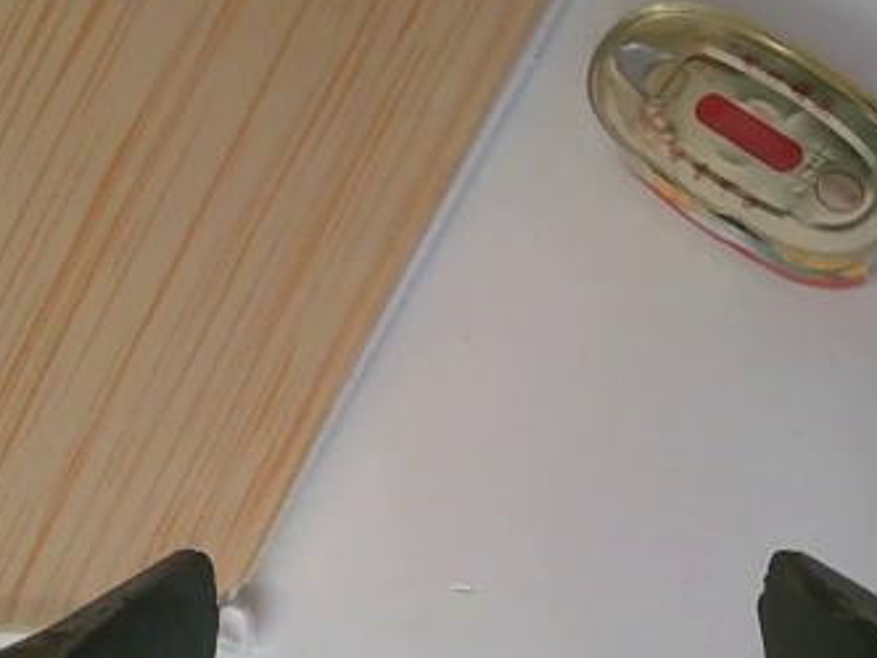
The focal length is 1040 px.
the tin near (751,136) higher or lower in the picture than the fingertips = Higher.
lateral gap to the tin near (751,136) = Right by 10 cm.
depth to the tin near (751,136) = 41 cm.
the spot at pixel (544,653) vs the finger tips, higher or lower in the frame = Lower.
